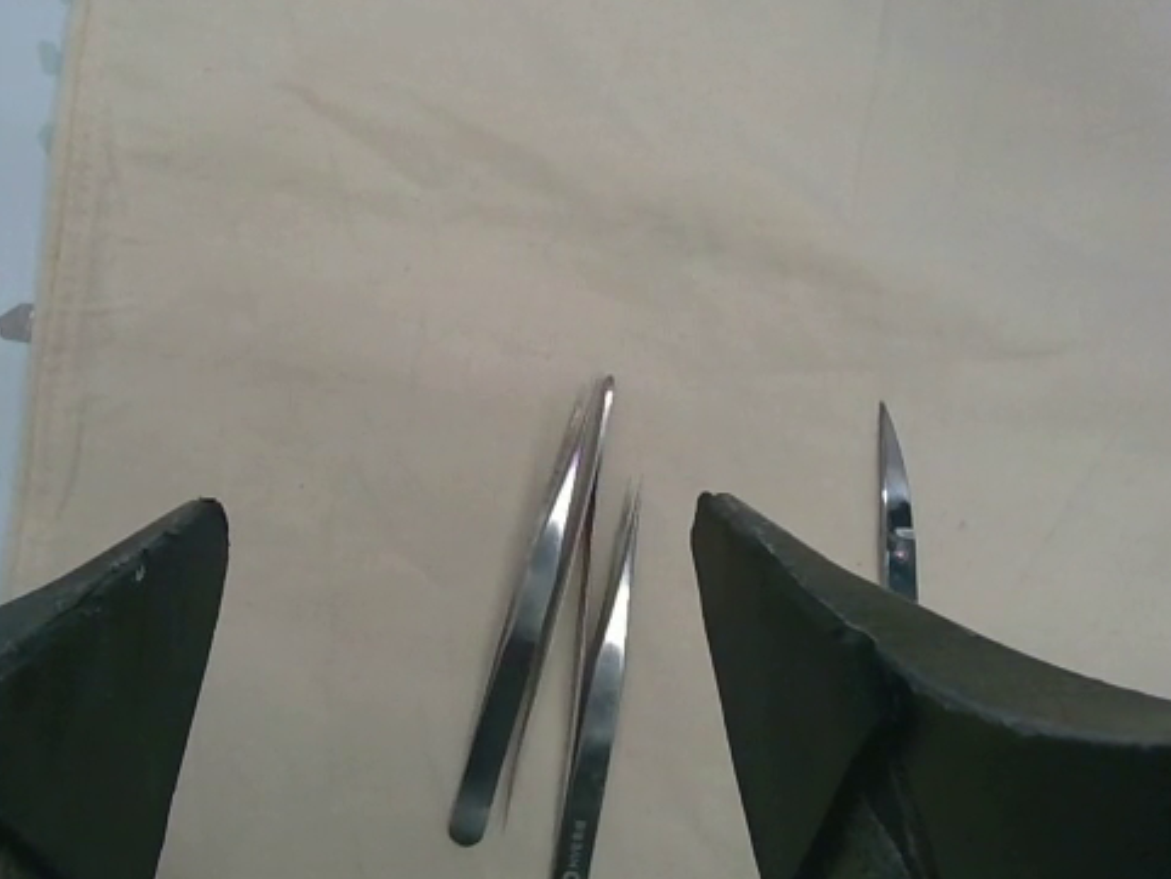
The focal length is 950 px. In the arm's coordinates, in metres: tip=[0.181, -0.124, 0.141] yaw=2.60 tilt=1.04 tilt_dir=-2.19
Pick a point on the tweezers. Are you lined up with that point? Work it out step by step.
Tweezers: at (572, 491)
Where the gripper would land if lowered straight down: (422, 536)
Gap right in the image: about 0.043 m
Gap up in the image: about 0.013 m
Image right, in the arm's axes = (cos(yaw), sin(yaw)) = (cos(2.60), sin(2.60)) = (-0.857, 0.516)
Image up, in the arm's axes = (-sin(yaw), cos(yaw)) = (-0.516, -0.857)
Move = gap right * image right + gap up * image up = 0.043 * (-0.857, 0.516) + 0.013 * (-0.516, -0.857) = (-0.044, 0.011) m
New position = tip + move = (0.181, -0.124) + (-0.044, 0.011) = (0.137, -0.113) m
Distance to move = sqrt((-0.044)^2 + 0.011^2) = 0.045 m
Lined up (within 0.02 m)? 0.045 >= 0.02, so no
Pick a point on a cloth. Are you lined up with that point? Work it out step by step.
Cloth: at (489, 91)
Where the gripper would land if lowered straight down: (422, 536)
Gap right in the image: about 0.018 m
Gap up in the image: about 0.138 m
Image right, in the arm's axes = (cos(yaw), sin(yaw)) = (cos(2.60), sin(2.60)) = (-0.857, 0.516)
Image up, in the arm's axes = (-sin(yaw), cos(yaw)) = (-0.516, -0.857)
Move = gap right * image right + gap up * image up = 0.018 * (-0.857, 0.516) + 0.138 * (-0.516, -0.857) = (-0.087, -0.109) m
New position = tip + move = (0.181, -0.124) + (-0.087, -0.109) = (0.094, -0.233) m
Distance to move = sqrt((-0.087)^2 + (-0.109)^2) = 0.139 m
Lined up (within 0.02 m)? 0.139 >= 0.02, so no
